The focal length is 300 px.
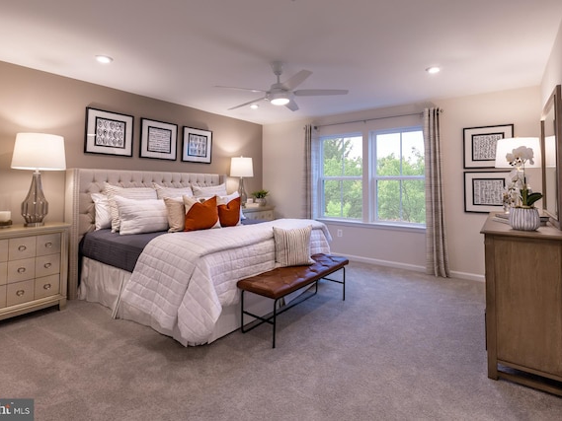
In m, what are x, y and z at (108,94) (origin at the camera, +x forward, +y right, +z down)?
(3.78, -2.14, -1.44)

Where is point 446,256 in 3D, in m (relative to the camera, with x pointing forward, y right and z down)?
(4.18, 2.28, 0.64)

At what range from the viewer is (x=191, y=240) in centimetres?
255

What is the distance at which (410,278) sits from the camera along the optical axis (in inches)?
163

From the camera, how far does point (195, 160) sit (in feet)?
15.8

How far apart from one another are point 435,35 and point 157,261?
2.93 metres

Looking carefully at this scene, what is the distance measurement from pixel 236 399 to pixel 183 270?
954mm

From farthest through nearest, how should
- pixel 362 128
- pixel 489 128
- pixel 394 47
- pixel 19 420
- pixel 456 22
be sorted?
pixel 362 128 > pixel 489 128 > pixel 394 47 > pixel 456 22 > pixel 19 420

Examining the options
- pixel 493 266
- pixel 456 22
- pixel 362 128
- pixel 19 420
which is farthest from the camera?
pixel 362 128

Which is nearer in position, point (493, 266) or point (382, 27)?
point (493, 266)

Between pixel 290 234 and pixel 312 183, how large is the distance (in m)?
2.52

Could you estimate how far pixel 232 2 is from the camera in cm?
207

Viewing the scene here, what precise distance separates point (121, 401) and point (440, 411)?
5.84ft

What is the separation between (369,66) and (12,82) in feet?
11.9

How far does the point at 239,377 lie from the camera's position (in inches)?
77.9

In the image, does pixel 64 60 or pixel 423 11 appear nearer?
pixel 423 11

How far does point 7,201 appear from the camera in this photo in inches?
122

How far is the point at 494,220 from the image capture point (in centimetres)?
256

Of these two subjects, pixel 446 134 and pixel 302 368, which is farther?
pixel 446 134

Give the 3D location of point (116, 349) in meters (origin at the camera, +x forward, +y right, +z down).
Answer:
(2.31, -1.25, 1.05)

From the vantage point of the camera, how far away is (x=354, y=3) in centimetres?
207

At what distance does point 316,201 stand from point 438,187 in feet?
6.56

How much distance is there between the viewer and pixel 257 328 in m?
2.68
